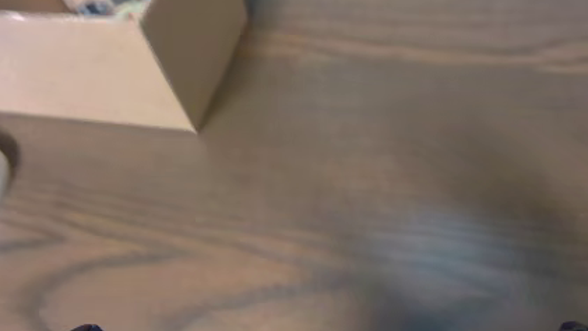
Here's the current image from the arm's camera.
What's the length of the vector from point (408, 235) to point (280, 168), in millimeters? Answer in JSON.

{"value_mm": 99}

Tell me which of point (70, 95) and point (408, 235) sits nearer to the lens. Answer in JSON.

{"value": "point (408, 235)"}

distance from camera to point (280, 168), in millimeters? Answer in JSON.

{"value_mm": 315}

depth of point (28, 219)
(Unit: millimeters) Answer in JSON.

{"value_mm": 325}

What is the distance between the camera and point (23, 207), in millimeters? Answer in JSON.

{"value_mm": 333}

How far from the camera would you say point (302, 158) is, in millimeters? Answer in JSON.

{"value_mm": 317}

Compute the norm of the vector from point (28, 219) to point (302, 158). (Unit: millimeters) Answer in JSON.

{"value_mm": 195}

